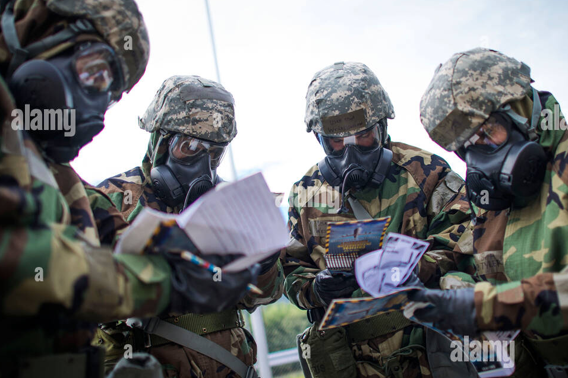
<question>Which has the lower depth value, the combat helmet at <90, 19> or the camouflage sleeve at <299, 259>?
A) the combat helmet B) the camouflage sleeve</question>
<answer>A)</answer>
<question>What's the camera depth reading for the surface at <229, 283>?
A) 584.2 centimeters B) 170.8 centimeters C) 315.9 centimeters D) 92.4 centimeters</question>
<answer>D)</answer>
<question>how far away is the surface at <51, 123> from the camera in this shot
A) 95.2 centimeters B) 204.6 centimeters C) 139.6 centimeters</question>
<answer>A)</answer>
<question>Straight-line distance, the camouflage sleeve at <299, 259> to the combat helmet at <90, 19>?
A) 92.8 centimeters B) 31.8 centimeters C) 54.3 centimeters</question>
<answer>A)</answer>
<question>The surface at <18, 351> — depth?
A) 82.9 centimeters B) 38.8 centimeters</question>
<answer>A)</answer>
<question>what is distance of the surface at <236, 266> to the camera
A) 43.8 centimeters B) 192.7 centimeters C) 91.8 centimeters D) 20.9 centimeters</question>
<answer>C)</answer>
